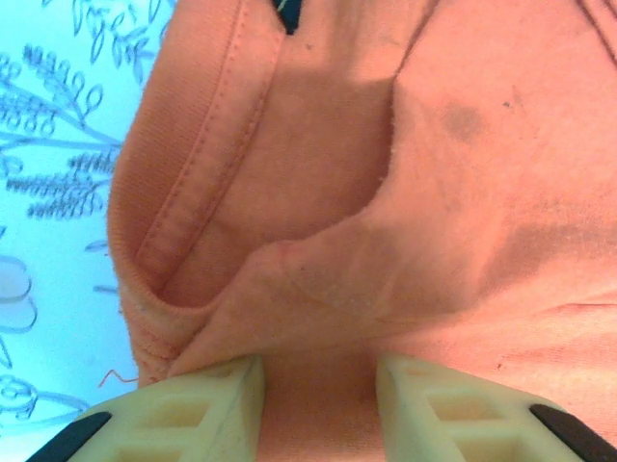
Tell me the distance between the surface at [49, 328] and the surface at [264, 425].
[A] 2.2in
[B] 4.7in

[A]

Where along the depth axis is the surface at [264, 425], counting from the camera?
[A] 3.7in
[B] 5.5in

[A]

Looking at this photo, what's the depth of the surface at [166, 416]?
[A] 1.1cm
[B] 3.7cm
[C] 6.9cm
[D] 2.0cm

[C]

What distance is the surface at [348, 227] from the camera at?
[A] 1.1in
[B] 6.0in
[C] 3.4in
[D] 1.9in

[C]

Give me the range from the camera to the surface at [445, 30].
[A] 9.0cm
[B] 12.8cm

[A]

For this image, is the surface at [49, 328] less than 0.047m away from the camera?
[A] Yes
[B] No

[B]

